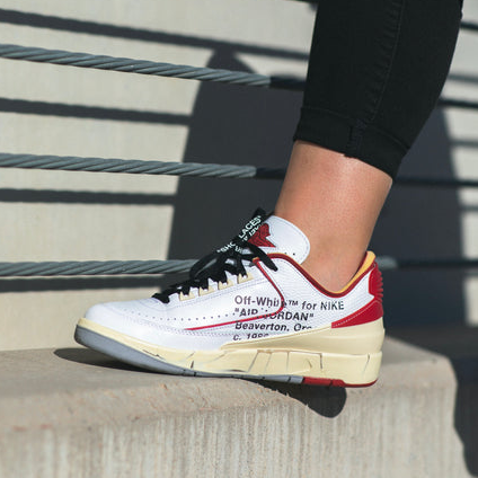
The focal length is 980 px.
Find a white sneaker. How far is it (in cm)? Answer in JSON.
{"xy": [251, 318], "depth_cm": 89.6}
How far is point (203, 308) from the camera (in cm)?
89.3
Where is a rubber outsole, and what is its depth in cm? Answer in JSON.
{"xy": [237, 361], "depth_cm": 89.3}
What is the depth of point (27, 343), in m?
1.097
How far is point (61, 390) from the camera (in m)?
0.821
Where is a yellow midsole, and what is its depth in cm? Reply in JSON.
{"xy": [279, 354], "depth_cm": 89.7}
